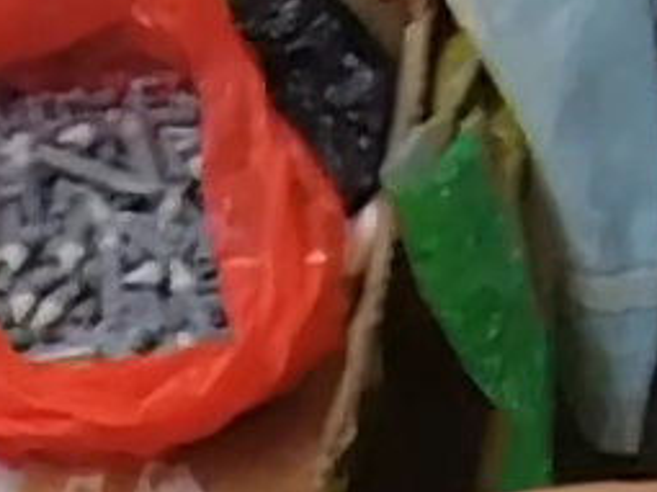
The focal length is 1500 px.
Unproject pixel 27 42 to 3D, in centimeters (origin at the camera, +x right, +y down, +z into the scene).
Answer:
(-13.2, -8.9, 64.7)

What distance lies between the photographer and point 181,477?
55.3 centimetres

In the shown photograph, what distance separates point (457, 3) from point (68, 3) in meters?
0.182

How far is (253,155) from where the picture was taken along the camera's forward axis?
632 mm

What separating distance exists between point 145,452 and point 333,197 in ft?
0.476

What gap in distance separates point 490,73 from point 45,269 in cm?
19.7

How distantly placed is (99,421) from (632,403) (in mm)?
207

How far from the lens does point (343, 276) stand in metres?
0.622

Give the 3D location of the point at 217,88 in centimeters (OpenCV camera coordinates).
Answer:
(-4.5, -6.4, 61.2)

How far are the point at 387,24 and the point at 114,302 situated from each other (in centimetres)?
17.5

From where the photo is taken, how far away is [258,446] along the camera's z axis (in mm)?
568

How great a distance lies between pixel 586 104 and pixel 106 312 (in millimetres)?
204

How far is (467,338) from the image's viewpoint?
0.503 m

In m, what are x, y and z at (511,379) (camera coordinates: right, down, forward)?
(0.059, 0.044, 0.515)

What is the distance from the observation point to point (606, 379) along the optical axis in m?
0.591

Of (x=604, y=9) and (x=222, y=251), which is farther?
(x=222, y=251)

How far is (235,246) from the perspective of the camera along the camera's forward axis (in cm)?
61.3

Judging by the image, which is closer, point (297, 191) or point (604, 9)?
point (604, 9)

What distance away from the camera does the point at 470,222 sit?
0.502 metres

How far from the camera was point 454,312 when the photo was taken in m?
0.496
